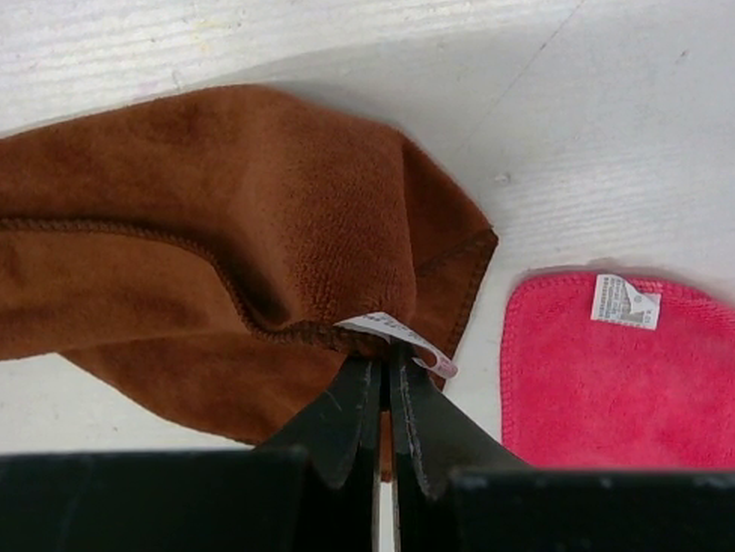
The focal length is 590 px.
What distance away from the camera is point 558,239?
0.235m

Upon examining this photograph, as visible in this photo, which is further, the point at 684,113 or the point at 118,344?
the point at 118,344

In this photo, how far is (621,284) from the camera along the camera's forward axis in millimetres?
227

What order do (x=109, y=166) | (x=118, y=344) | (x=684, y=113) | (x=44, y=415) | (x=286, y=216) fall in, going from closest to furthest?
1. (x=286, y=216)
2. (x=684, y=113)
3. (x=109, y=166)
4. (x=118, y=344)
5. (x=44, y=415)

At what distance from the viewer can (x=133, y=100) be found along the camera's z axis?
24.1 centimetres

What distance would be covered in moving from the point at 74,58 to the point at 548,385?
0.783 ft

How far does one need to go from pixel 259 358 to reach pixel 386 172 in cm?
11.9

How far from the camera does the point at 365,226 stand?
6.42 inches

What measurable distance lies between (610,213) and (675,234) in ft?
0.089

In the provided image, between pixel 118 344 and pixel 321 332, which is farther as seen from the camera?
pixel 118 344

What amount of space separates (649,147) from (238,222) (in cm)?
15.7

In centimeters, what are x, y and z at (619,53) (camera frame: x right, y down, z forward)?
(9.0, -7.9, 20.7)

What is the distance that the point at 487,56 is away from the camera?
0.215m

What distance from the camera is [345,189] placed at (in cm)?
17.0

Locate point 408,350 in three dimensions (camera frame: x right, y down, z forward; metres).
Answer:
(0.010, 0.017, 0.136)

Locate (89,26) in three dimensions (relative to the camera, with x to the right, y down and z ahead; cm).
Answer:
(-10.8, -9.7, 23.3)

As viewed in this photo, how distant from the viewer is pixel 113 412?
304 mm

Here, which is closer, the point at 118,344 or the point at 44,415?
the point at 118,344

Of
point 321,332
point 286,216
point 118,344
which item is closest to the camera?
point 321,332

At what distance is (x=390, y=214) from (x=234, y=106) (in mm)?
87

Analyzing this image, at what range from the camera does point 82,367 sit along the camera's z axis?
28.0 cm

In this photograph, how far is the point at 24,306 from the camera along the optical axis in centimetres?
26.2

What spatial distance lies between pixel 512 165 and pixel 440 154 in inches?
1.11
